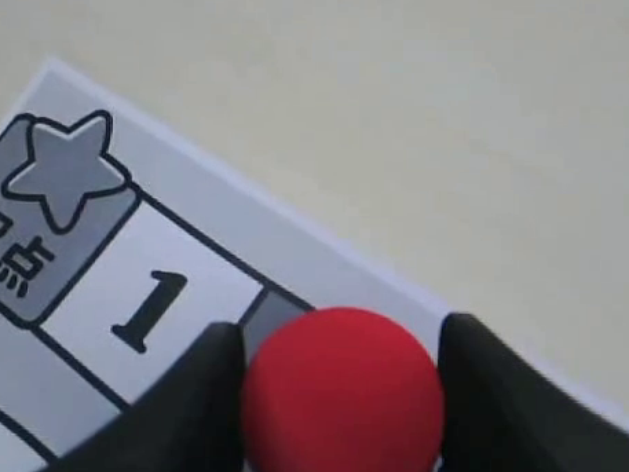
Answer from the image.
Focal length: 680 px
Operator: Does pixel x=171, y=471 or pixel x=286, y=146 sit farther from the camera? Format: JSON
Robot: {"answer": "pixel x=286, y=146"}
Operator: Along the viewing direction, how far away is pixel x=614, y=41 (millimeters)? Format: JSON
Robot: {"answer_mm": 187}
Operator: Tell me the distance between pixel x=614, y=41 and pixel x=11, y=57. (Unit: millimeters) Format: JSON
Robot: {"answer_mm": 183}
